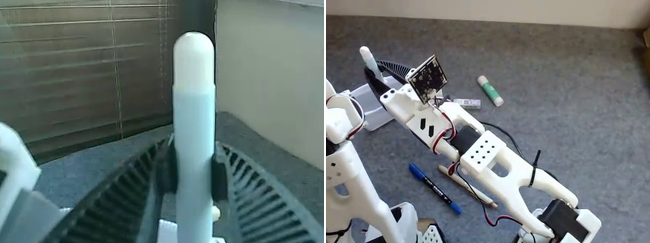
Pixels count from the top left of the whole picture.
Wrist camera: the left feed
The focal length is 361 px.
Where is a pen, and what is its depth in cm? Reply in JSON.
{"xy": [193, 96], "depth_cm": 11.2}
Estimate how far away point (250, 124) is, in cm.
65.9
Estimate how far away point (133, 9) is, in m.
0.619
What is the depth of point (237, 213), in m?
0.091
